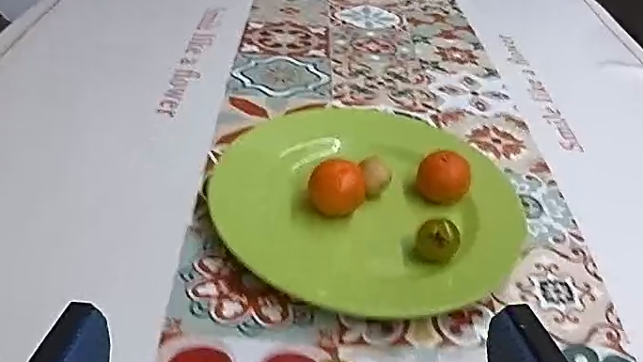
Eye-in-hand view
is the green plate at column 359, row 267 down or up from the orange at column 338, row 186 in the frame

Down

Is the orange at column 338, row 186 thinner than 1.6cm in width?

No

